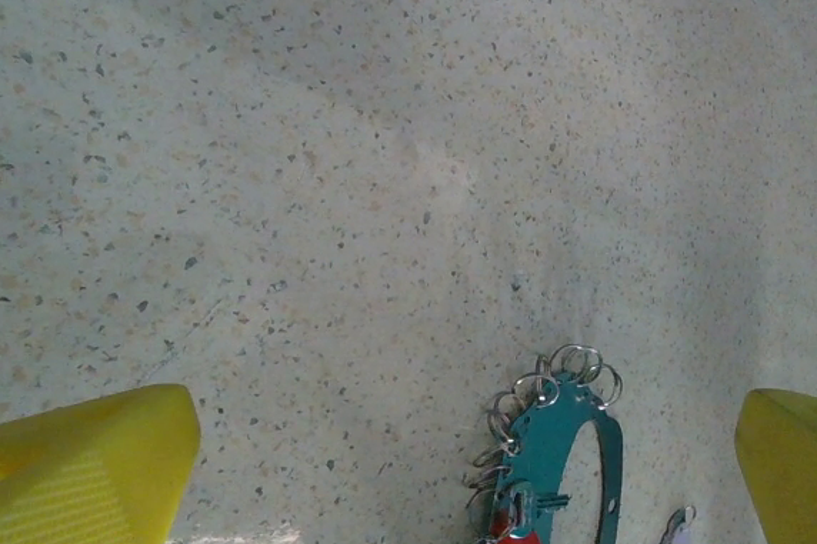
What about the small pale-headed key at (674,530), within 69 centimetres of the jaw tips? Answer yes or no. Yes
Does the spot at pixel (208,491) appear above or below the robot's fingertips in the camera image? Below
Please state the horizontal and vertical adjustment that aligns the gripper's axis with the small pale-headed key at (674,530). Right: 14.5 centimetres and down: 29.3 centimetres
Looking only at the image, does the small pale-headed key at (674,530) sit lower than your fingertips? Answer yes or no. Yes
